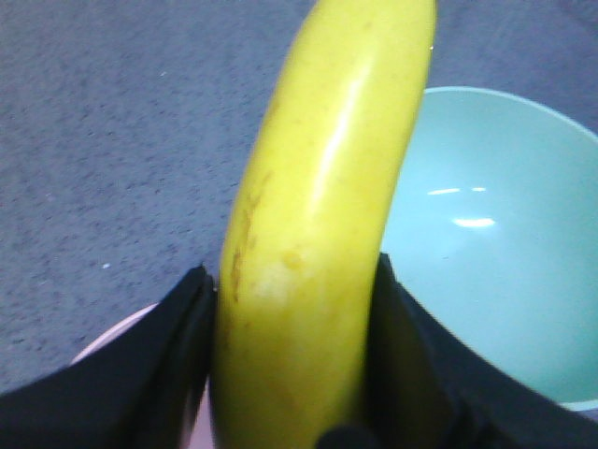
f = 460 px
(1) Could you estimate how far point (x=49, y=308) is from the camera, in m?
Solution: Roughly 0.280 m.
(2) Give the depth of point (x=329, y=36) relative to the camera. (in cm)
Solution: About 10.7 cm.
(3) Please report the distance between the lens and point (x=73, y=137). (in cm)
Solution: Close to 35.7 cm.
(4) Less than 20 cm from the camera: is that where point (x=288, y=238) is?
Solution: yes
